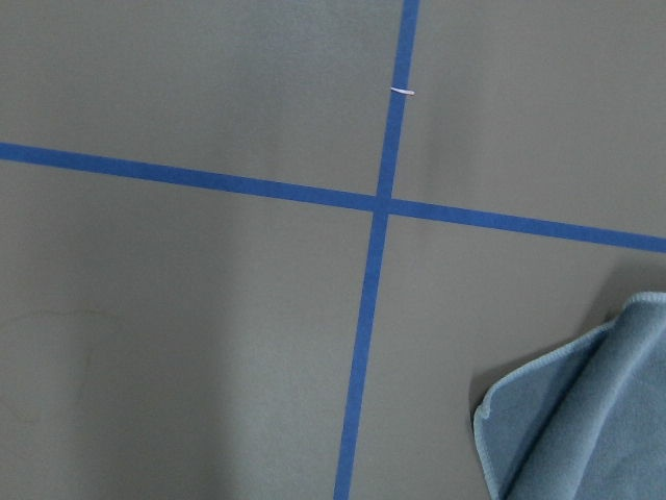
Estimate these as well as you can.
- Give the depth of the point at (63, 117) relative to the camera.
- 28.8 centimeters
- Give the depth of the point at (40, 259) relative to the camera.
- 29.1 centimeters
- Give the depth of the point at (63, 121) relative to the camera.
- 28.8 centimeters
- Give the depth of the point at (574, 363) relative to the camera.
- 32.4 centimeters
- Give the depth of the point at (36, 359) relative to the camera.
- 29.5 centimeters
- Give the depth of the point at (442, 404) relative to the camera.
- 31.9 centimeters
